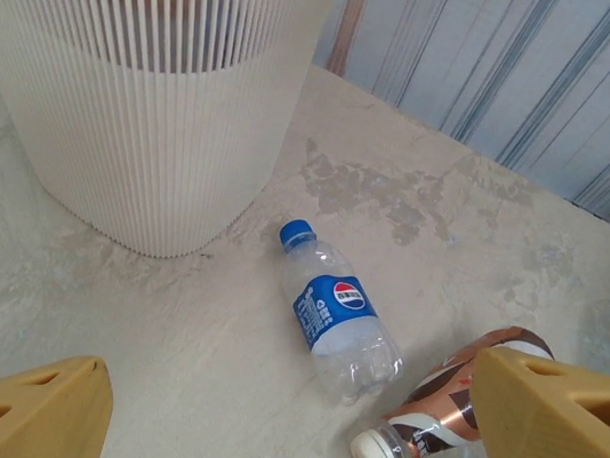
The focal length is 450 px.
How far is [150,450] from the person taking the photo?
11.80 inches

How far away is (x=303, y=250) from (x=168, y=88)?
0.19 metres

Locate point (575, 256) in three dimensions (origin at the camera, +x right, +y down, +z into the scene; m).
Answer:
(0.305, 0.031, 0.516)

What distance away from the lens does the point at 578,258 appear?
1.688 ft

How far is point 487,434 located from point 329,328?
244mm

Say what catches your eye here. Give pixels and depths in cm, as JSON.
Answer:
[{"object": "bin", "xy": [151, 109], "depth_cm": 25.2}, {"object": "table", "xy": [151, 314], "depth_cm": 35.7}, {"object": "blue-capped bottle", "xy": [336, 320], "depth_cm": 33.2}, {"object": "brown bottle", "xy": [459, 394], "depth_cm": 32.2}]

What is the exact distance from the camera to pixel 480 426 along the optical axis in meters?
0.09

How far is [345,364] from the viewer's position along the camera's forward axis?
0.32m

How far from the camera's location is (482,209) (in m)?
0.53

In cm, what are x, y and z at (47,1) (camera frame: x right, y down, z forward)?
(-12.9, -11.4, 21.0)

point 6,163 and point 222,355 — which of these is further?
point 6,163

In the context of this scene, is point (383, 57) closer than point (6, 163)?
No

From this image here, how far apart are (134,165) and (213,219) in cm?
10.5

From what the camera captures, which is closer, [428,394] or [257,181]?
[428,394]

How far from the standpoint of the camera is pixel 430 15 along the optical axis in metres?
0.59

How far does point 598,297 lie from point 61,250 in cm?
53.3

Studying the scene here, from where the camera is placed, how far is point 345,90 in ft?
2.04

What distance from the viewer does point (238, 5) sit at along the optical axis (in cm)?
22.4
